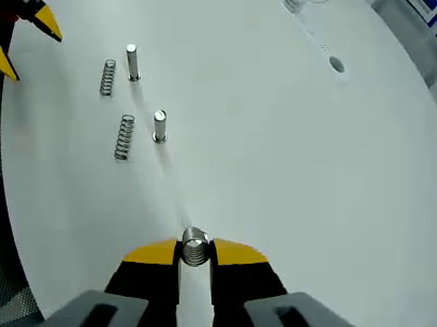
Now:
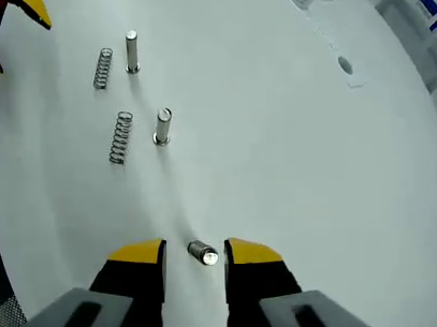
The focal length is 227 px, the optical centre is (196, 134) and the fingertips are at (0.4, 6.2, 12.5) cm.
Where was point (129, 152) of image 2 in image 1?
[132, 150]
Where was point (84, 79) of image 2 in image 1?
[91, 87]
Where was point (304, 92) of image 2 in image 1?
[295, 93]
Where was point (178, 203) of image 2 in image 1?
[177, 197]
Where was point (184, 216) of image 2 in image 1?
[183, 209]
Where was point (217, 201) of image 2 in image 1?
[213, 196]
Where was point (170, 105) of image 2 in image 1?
[165, 107]
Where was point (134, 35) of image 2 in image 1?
[134, 48]
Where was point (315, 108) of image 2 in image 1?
[305, 108]
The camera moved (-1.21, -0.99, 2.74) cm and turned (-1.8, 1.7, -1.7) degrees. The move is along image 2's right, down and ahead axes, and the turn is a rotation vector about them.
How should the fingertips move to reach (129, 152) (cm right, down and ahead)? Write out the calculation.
Match in image 1: (132, 150)
Lens distortion: small
With the camera's turn undone = (132, 150) rotated by (1.8, -1.7, 1.7) degrees = (124, 141)
Shift in y = 141 − 152 = -11 px
Pixels from centre = 141 − 134 = 7 px
Depth = (focal length × move down − pixels from centre × move ahead) ÷ shift = (227 × (-0.99) − 7 × 2.74) ÷ (-11) = (-224.73 − 19.18) ÷ (-11) = -243.91 ÷ (-11) = 22.2 cm
Right of the camera ≈ -6.8 cm
Down from the camera ≈ 1.9 cm
From the fingertips = (right, down, depth) − fingertips = (-6.8, 1.9, 22.2) − (0.4, 6.2, 12.5) = (-7.2, -4.3, 9.7) cm
If I closed now, would that point be between the fingertips? no
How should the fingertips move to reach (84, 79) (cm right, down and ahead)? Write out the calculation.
Match in image 1: (91, 87)
Lens distortion: too large to triangulate
Depth by eye ≈ 24.3 cm
Right of the camera ≈ -13.4 cm
Down from the camera ≈ -6.5 cm
From the fingertips = (right, down, depth) − fingertips = (-13.4, -6.5, 24.3) − (0.4, 6.2, 12.5) = (-13.8, -12.7, 11.8) cm
If I closed now, would that point be between the fingertips? no
